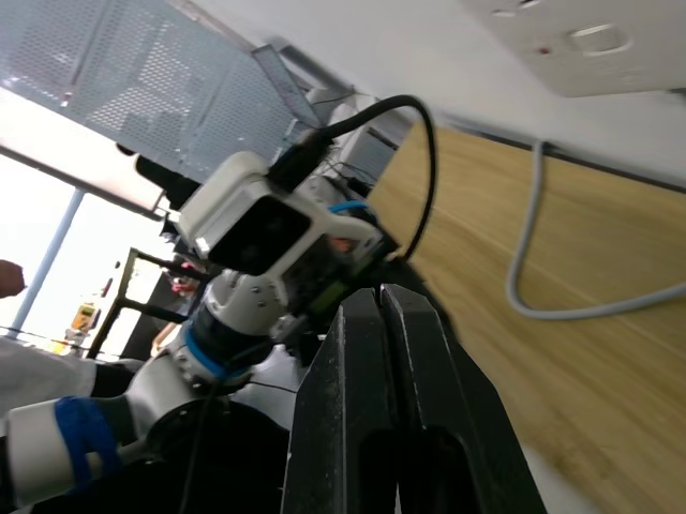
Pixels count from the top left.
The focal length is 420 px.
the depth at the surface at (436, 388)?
6.3 cm

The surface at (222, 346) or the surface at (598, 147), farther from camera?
the surface at (598, 147)

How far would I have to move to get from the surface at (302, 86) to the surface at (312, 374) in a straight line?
114.4 cm

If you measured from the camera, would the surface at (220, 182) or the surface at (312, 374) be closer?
the surface at (312, 374)

